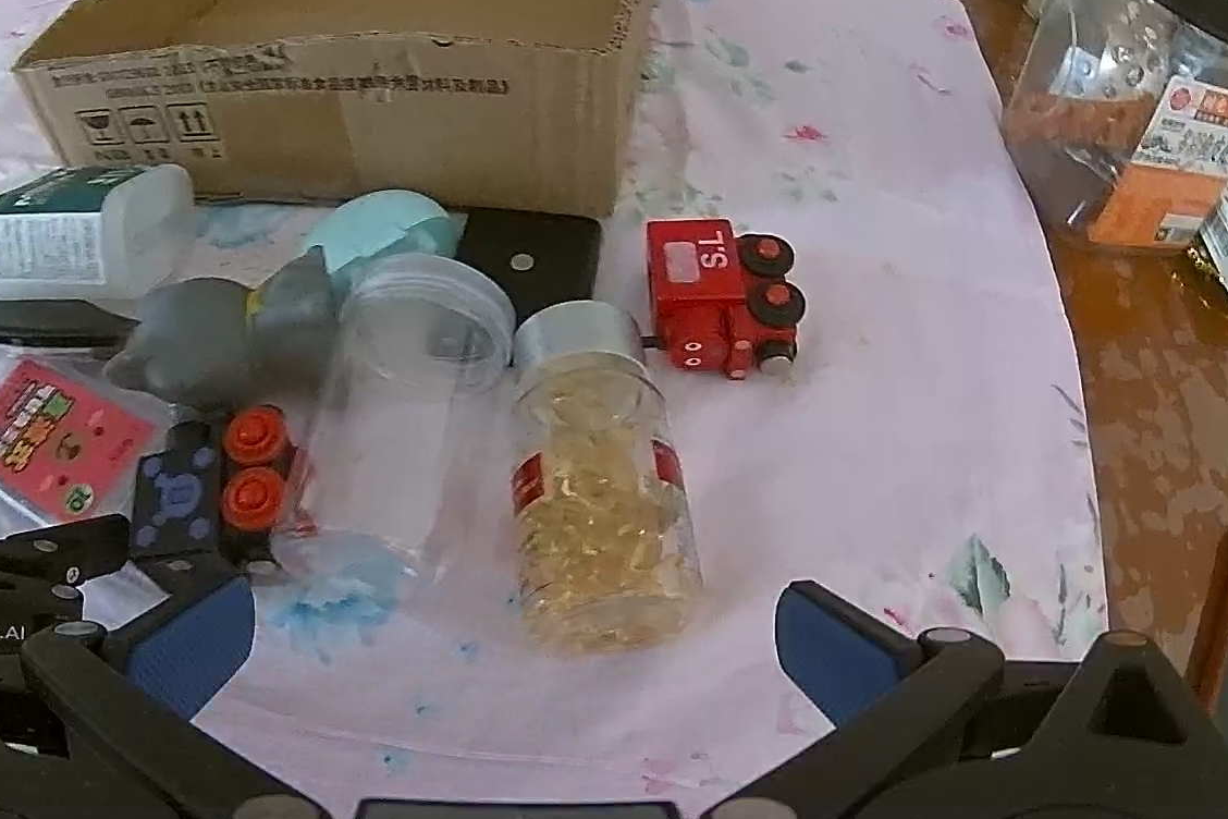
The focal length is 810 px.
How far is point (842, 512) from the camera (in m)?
0.233
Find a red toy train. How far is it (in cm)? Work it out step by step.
Pixel: (728, 313)
Edges: (726, 220), (726, 375)
Apparent span = 375 - 220 = 155 px
Real span ≈ 5.2 cm
Depth = focal length × real span / apparent span = 810 × 5.2 / 155 = 27.2 cm
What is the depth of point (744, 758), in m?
0.194
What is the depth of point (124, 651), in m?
0.092
